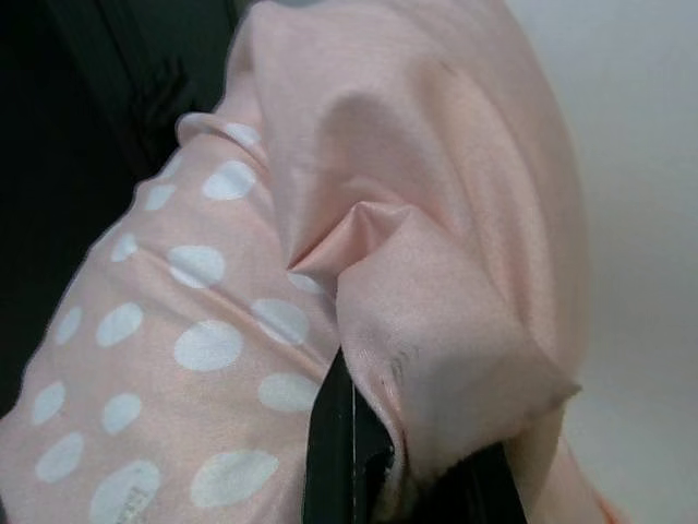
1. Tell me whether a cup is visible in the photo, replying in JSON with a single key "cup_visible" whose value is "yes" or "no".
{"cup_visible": "no"}
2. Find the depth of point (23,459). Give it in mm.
Somewhere near 113 mm.
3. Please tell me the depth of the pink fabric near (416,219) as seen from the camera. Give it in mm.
Depth: 76 mm.
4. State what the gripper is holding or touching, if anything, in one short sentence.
The gripper is holding a bunched-up piece of pink fabric.
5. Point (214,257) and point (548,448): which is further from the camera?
Probably point (214,257).
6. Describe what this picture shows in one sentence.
A black gripper at the bottom of the view grasps a fold of plain light pink cloth, with pink cloth covered in white polka dots beside it, a pale surface on the right and a dark area at the upper left.
